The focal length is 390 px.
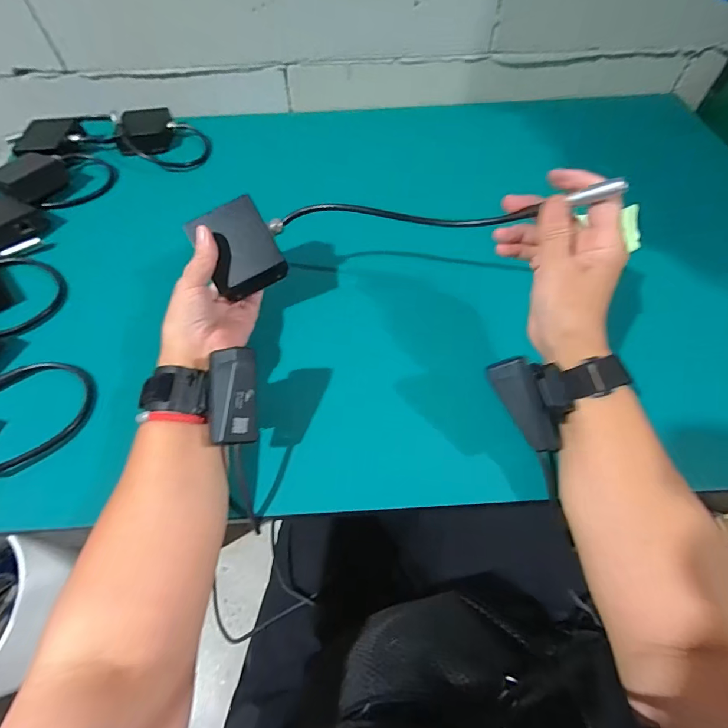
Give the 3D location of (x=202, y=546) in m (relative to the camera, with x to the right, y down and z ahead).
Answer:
(-0.108, 0.122, 0.260)

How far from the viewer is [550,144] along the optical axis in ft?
2.119

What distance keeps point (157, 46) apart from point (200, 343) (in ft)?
1.686

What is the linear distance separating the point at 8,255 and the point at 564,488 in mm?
601

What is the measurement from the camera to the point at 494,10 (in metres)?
0.522

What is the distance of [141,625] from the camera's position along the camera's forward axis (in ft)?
0.735

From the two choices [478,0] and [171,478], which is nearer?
[171,478]

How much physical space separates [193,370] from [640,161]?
676 mm

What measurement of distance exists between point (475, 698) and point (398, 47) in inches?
28.83

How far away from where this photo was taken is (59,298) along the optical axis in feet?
1.342

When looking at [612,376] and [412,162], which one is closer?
[612,376]

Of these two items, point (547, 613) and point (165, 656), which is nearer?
point (165, 656)

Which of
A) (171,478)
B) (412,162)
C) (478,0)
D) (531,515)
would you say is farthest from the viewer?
(412,162)

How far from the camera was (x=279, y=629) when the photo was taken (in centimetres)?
41.5

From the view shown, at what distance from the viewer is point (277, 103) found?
0.601m

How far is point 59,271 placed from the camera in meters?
0.431

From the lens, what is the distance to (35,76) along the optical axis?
54.5cm

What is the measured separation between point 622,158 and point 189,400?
695 millimetres

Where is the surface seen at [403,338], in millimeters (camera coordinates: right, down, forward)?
(39, -25, 381)

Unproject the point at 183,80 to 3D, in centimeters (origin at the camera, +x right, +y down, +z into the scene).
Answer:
(-27.0, -42.4, 58.0)

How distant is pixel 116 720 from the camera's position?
0.193m

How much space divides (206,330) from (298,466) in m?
0.134

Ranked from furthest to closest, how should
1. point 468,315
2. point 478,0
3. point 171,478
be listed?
point 478,0
point 468,315
point 171,478
